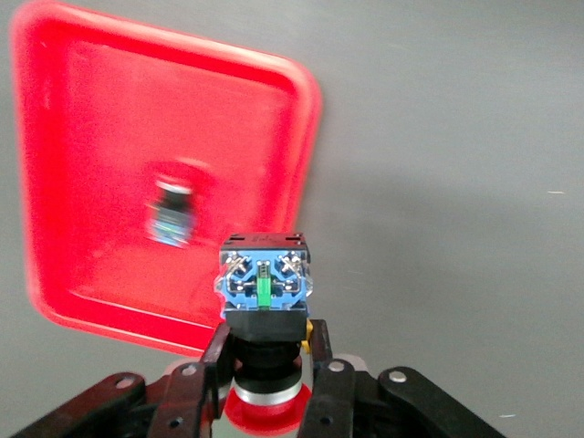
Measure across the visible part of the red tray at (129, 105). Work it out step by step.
True size ≈ 27.2 cm
Opposite edges: (20, 154), (293, 220)
Size in pixels = √((293 - 20)² + (220 - 154)²) = 281 px
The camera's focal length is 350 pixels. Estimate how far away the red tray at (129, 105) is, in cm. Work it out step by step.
Depth = focal length · true size / size in pixels = 350 · 27.2 / 281 = 33.9 cm
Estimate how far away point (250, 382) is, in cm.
14.0
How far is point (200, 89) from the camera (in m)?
0.33
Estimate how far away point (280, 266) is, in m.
0.14
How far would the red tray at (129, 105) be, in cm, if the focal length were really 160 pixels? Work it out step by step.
Depth = focal length · true size / size in pixels = 160 · 27.2 / 281 = 15.5 cm
